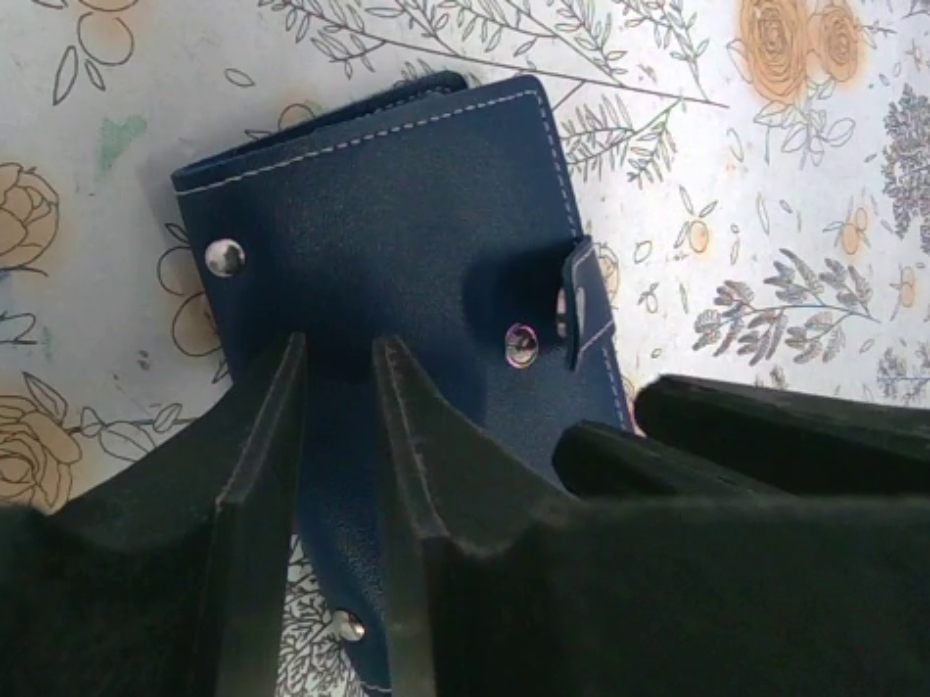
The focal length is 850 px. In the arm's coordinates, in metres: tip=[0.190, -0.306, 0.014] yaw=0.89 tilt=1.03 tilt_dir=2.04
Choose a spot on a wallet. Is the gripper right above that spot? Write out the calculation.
Wallet: at (384, 220)
Spot straight below the gripper: (332, 352)
Offset right in the picture: about 0.009 m
Offset up in the picture: about 0.024 m
Picture right, in the arm's axes = (cos(yaw), sin(yaw)) = (cos(0.89), sin(0.89)) = (0.629, 0.777)
Picture up, in the arm's axes = (-sin(yaw), cos(yaw)) = (-0.777, 0.629)
Move = offset right * picture right + offset up * picture up = 0.009 * (0.629, 0.777) + 0.024 * (-0.777, 0.629) = (-0.013, 0.022) m
Goal = tip + move = (0.190, -0.306) + (-0.013, 0.022) = (0.177, -0.284) m
Distance to move = sqrt((-0.013)^2 + 0.022^2) = 0.026 m
Lined up (within 0.02 m)? 0.026 >= 0.02, so no
